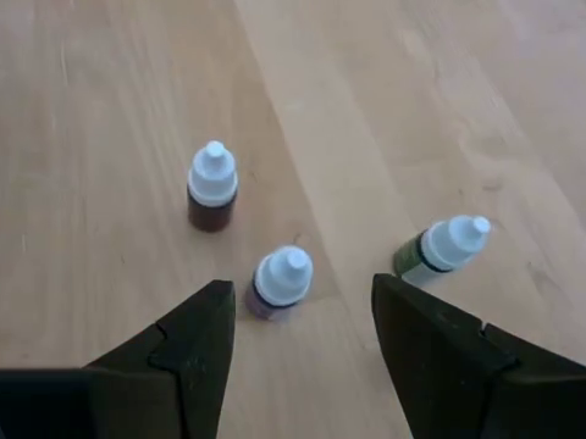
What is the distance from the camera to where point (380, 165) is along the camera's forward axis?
0.643 feet

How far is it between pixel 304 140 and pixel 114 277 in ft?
0.35

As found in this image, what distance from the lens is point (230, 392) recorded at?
135 millimetres

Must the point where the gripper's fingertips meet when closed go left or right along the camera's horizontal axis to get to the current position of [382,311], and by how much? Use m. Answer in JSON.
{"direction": "right", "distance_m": 0.019}

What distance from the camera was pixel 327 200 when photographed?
0.18 m

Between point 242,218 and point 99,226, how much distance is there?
0.188ft

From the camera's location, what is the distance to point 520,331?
0.17 m

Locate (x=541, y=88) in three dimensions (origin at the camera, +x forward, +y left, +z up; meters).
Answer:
(0.252, -0.152, 0.081)

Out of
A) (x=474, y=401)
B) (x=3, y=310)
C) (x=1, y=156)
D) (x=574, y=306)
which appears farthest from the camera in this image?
(x=574, y=306)

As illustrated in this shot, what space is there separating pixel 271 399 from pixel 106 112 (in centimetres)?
14.2

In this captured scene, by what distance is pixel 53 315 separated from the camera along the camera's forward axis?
0.13 m

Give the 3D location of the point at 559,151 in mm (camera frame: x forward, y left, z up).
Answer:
(230, -149, 38)

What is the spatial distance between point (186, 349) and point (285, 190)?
12.1 centimetres

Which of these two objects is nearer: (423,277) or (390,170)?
(423,277)

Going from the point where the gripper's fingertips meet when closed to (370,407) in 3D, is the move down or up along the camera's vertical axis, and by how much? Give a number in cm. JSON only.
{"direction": "down", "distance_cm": 4.9}

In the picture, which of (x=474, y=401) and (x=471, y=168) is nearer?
(x=474, y=401)

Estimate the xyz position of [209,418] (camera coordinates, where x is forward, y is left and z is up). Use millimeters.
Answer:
(75, 16, -39)

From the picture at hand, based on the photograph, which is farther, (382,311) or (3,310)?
(3,310)

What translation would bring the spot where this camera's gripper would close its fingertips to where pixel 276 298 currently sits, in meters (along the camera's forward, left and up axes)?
(0.016, 0.009, -0.005)

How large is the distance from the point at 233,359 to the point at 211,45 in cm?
16.0

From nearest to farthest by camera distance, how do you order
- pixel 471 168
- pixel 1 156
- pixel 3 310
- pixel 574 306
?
pixel 3 310 → pixel 1 156 → pixel 574 306 → pixel 471 168

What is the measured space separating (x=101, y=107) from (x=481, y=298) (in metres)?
0.19

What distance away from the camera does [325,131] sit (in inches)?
7.81

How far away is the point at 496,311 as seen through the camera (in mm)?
173

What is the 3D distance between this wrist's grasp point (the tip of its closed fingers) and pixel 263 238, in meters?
0.06

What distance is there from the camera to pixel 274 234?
0.17 m

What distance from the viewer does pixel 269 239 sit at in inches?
6.48
